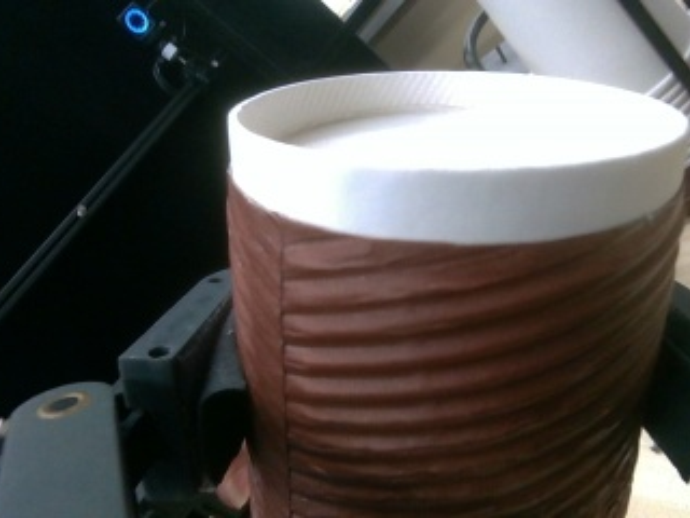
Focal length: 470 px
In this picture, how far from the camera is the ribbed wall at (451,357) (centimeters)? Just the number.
5.4
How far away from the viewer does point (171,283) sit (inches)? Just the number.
52.4
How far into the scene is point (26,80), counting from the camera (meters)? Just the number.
1.240
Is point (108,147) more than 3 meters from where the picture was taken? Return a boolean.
false
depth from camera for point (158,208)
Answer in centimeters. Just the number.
133.9
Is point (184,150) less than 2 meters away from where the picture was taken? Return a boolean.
true
